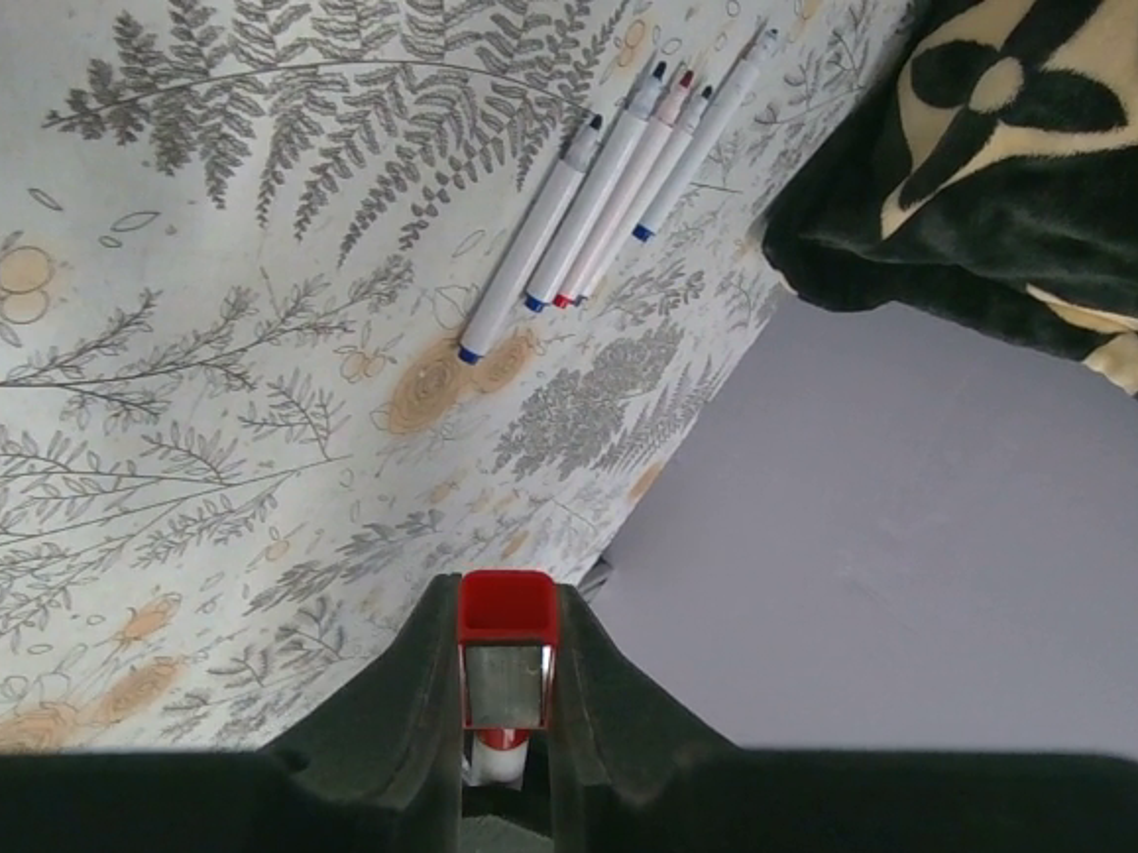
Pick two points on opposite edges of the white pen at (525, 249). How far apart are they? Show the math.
Real span ≈ 8.6 cm
Opposite edges: (468, 363), (594, 114)
Span in the image = √((594 − 468)² + (363 − 114)²) = 279 px
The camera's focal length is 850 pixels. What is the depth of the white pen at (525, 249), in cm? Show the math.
Depth = focal length × real span ÷ span in the image = 850 × 8.6 ÷ 279 = 26.2 cm
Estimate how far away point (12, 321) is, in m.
0.15
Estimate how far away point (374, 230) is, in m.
0.21
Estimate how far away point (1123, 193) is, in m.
0.38
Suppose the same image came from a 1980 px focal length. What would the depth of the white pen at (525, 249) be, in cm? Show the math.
Depth = focal length × real span ÷ span in the image = 1980 × 8.6 ÷ 279 = 61.0 cm
